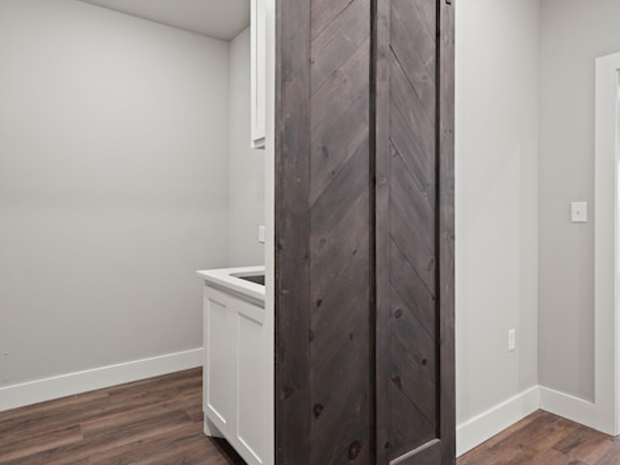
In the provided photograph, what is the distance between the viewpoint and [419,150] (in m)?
1.78

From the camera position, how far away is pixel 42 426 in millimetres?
2112

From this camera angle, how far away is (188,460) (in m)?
1.88

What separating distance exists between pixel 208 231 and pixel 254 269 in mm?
1208

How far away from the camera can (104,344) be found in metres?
2.69

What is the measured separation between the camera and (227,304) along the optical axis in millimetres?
1793

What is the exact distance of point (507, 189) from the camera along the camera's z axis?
7.91 feet

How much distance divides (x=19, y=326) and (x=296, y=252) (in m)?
2.21

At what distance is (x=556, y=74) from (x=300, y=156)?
2.13 m

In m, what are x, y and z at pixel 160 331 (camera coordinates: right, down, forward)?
(-1.21, 0.80, 2.96)

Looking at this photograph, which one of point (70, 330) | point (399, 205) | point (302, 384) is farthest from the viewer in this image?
point (70, 330)

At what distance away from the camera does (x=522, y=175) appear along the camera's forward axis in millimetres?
2515

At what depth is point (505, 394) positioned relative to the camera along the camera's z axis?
2371 millimetres

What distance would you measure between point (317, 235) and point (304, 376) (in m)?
0.50

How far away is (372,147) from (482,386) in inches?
60.6

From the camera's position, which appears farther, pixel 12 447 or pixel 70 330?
pixel 70 330

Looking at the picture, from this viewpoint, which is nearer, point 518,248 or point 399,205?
point 399,205

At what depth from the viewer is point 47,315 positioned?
246cm

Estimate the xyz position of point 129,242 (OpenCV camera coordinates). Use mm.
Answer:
(-1400, 76, 2812)

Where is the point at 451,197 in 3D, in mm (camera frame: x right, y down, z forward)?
(672, -169, 1916)

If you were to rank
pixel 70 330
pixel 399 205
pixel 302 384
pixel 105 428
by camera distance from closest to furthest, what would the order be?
pixel 302 384 → pixel 399 205 → pixel 105 428 → pixel 70 330

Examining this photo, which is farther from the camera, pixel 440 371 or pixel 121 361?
pixel 121 361

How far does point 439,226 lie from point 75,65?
8.67 feet
